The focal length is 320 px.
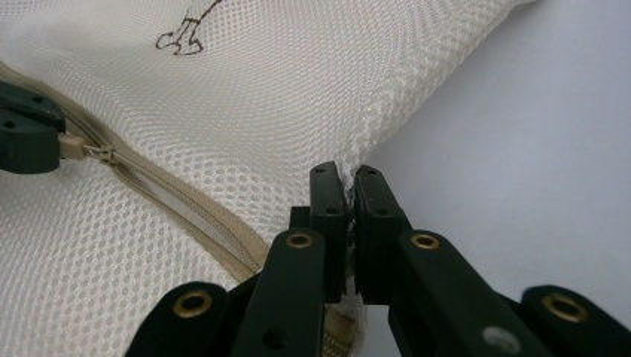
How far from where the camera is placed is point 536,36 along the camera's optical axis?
17.8 centimetres

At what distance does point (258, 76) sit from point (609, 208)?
170mm

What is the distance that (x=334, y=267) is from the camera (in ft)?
0.249

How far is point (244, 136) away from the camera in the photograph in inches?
5.72

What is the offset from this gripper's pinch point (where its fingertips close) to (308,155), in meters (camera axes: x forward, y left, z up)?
(0.020, 0.011, 0.016)

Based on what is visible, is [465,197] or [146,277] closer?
[146,277]

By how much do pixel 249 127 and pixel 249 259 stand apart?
7.5 centimetres

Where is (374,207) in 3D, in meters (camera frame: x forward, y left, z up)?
(0.076, -0.014, -0.007)

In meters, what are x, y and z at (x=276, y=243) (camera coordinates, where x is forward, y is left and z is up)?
(0.068, 0.008, -0.014)

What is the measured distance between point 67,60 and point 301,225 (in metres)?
0.220

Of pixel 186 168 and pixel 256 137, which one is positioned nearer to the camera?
pixel 186 168

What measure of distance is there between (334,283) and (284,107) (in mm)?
106

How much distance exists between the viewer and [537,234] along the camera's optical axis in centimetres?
12.4

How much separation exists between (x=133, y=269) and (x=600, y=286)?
159mm

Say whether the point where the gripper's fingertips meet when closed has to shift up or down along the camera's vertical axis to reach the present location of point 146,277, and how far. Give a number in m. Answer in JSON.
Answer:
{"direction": "down", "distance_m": 0.025}

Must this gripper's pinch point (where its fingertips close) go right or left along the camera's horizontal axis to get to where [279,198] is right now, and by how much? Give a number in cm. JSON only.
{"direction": "left", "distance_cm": 2.0}

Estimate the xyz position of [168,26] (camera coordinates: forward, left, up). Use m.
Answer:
(0.223, 0.101, 0.106)

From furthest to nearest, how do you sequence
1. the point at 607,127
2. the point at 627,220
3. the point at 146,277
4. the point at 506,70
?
the point at 506,70, the point at 607,127, the point at 627,220, the point at 146,277

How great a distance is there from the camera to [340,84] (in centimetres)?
15.9

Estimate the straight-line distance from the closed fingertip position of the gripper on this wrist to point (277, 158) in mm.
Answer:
34

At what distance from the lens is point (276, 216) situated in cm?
10.1

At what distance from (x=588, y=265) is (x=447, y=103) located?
0.089 metres

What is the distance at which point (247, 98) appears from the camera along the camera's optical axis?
0.556 ft

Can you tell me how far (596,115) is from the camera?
0.484 feet

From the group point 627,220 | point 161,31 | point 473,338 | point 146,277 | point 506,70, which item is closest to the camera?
point 473,338

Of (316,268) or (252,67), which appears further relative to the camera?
(252,67)

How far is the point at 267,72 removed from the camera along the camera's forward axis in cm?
17.9
